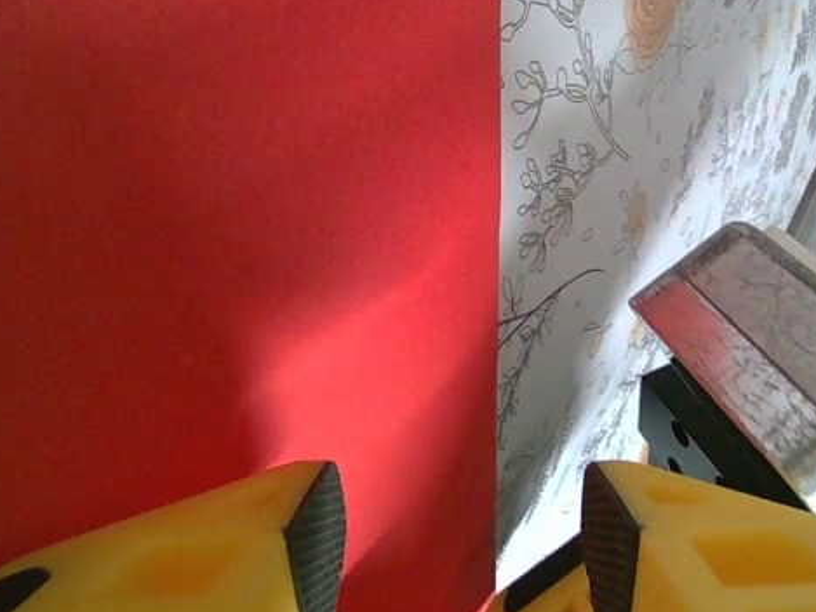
<question>lateral delta fingertips to the red sheet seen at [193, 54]
Use mm. Roughly is fine.</question>
<answer>left by 30</answer>
<question>What's the camera's distance to the red sheet? Use mm. Roughly is fine. Number only.</question>
<answer>73</answer>
